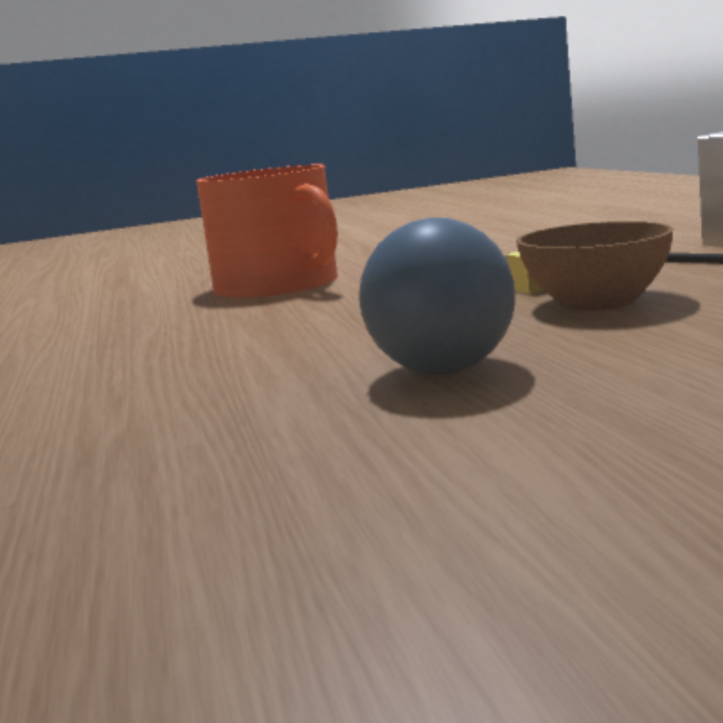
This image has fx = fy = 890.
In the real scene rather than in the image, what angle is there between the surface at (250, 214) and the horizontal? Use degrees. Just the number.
90
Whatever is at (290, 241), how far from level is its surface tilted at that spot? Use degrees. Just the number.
90
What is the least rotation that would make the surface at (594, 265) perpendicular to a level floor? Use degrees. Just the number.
17
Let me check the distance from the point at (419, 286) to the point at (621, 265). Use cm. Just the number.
13.4
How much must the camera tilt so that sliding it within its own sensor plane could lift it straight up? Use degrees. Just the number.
16
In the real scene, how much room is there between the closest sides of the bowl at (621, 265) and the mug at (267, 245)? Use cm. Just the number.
13.4
